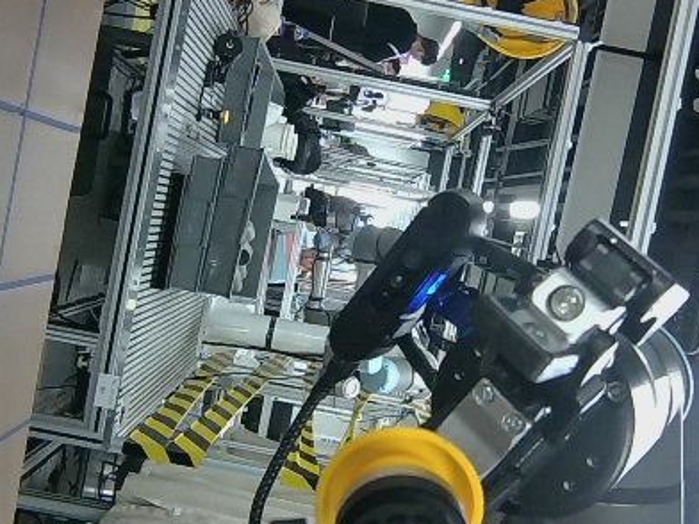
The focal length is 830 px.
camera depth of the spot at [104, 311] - 194 cm
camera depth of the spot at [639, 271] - 27 cm
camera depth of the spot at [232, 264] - 222 cm
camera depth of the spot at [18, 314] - 123 cm
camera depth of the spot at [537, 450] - 27 cm
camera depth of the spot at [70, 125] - 129 cm
